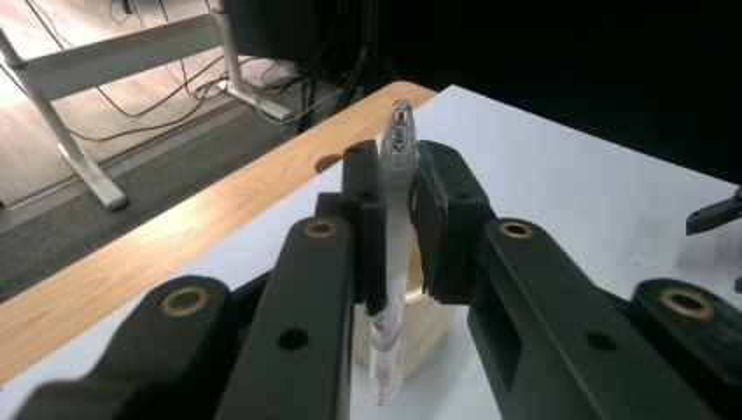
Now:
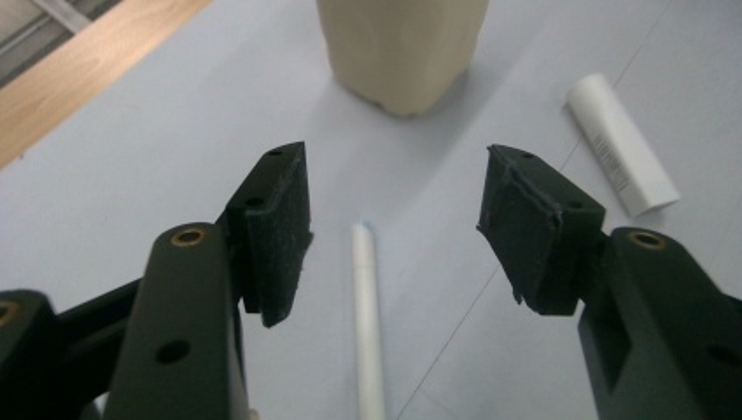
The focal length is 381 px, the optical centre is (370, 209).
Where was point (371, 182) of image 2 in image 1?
out of view
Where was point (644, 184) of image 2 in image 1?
out of view
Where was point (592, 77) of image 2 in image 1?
hidden
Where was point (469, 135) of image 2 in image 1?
[449, 404]
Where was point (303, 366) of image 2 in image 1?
out of view
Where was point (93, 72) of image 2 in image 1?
[101, 289]
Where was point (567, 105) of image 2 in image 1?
hidden
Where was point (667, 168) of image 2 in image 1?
out of view
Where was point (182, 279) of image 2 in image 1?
on the gripper
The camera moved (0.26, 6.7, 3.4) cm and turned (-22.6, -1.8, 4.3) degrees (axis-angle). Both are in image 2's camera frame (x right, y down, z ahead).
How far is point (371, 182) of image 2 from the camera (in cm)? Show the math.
Match in image 1: out of view, so can't triangulate
Estimated depth ~ 23.8 cm
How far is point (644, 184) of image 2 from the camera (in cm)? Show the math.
Match in image 1: out of view, so can't triangulate
Estimated depth ~ 20.6 cm
